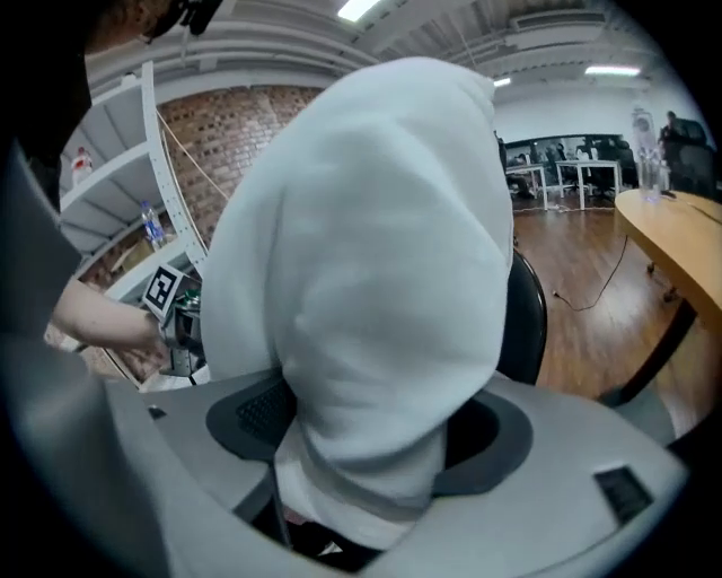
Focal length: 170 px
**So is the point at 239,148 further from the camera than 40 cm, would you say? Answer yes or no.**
Yes.

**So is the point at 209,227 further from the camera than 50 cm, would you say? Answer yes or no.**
Yes.

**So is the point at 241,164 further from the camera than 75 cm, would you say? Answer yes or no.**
Yes.

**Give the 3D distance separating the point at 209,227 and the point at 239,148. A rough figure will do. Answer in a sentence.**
The real-world distance between the point at 209,227 and the point at 239,148 is approximately 66 cm.

